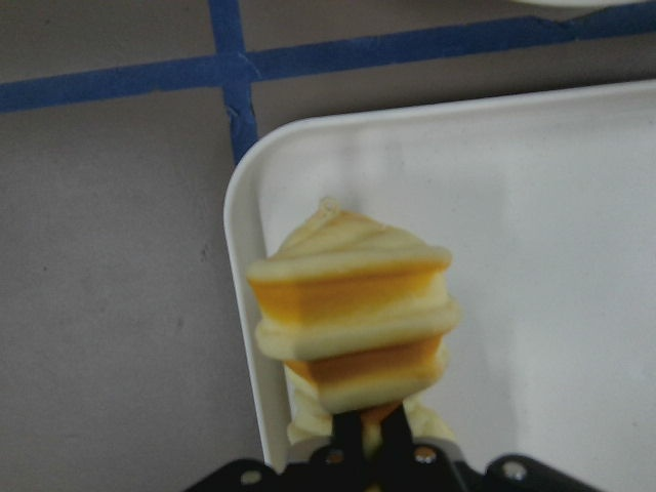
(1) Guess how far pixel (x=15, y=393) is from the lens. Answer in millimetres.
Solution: Approx. 201 millimetres.
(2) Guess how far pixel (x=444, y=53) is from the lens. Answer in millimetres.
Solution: Approx. 162 millimetres.
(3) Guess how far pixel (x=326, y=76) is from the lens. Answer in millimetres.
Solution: Approx. 165 millimetres.
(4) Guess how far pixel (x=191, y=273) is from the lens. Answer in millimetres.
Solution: Approx. 185 millimetres.
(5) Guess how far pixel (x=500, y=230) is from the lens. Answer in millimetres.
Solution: Approx. 176 millimetres.
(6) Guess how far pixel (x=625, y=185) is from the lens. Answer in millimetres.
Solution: Approx. 170 millimetres.
